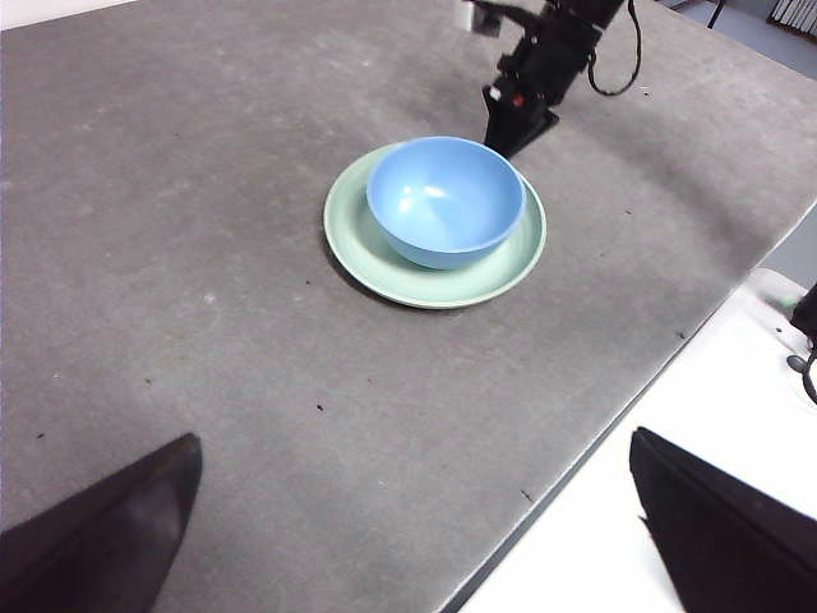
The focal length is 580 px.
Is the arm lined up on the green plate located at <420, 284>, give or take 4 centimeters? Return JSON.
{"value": false}
